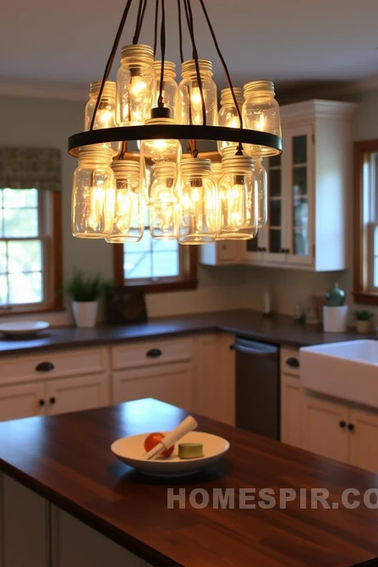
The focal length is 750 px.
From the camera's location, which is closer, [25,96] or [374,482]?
[374,482]

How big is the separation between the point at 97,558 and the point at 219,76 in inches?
128

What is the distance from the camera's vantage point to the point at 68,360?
14.5 ft

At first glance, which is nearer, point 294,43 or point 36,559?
point 36,559

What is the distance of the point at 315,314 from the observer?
5124 millimetres

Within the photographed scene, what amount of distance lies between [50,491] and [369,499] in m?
0.89

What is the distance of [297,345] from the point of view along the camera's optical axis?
4334 millimetres

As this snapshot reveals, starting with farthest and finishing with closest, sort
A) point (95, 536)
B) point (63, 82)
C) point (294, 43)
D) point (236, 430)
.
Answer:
1. point (63, 82)
2. point (294, 43)
3. point (236, 430)
4. point (95, 536)

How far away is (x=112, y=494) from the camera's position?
7.01ft

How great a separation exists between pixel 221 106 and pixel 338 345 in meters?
2.53

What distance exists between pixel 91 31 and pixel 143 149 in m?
1.78

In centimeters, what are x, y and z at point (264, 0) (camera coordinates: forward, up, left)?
(294, 113, -30)

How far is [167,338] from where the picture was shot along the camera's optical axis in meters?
4.78

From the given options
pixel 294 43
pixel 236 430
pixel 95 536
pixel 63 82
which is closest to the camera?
pixel 95 536

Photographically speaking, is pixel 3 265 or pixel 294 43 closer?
pixel 294 43

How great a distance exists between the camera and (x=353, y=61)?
4.10 m

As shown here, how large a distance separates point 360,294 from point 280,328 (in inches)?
22.0

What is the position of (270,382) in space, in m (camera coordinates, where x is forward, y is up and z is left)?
(4.59, -0.60, -0.49)

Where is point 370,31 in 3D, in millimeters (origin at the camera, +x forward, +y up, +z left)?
(3429, 1166, -843)

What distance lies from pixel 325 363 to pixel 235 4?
6.36 ft

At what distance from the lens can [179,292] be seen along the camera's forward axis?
5.53 m

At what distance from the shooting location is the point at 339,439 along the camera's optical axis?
405 centimetres

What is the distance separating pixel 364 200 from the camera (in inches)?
189
